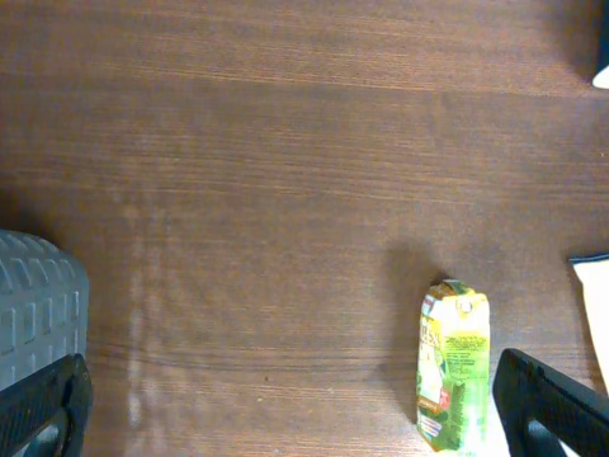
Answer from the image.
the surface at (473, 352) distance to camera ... 326 mm
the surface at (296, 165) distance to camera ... 384 mm
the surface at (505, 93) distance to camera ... 392 mm
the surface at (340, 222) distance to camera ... 384 mm
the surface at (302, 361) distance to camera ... 379 mm
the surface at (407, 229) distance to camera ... 385 mm
